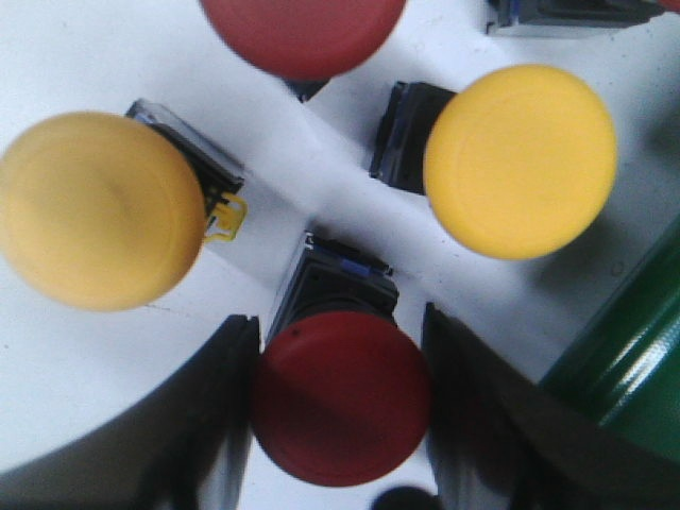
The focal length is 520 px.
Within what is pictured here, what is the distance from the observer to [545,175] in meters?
0.10

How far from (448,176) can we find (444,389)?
4.5 centimetres

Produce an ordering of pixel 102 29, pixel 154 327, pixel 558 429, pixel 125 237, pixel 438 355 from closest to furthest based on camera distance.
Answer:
pixel 558 429 < pixel 125 237 < pixel 438 355 < pixel 102 29 < pixel 154 327

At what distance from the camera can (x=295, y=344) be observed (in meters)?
0.11

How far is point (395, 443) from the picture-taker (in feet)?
0.37

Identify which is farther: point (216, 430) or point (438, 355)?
point (438, 355)

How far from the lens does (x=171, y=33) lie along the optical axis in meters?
0.16

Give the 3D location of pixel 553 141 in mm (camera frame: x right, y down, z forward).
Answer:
(41, -17, 101)

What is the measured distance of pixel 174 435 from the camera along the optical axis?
2.77 inches

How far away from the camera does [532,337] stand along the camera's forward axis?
0.20 m

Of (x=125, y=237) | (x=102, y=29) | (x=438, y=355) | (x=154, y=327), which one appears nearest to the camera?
(x=125, y=237)

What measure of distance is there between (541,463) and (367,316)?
0.05 m

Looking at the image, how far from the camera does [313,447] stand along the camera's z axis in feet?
0.36

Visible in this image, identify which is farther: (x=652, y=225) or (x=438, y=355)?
(x=652, y=225)

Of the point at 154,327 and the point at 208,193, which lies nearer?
the point at 208,193

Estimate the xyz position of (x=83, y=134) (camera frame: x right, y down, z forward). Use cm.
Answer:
(-4.5, -1.7, 9.3)

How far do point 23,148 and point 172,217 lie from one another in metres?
0.03

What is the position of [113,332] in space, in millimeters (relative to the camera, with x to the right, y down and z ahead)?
(-77, 34, 178)

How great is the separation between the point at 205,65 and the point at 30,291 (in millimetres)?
94

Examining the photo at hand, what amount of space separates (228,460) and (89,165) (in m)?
0.06

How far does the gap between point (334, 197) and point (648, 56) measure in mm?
116

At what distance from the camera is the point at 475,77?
172mm

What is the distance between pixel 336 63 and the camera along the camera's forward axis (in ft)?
0.31
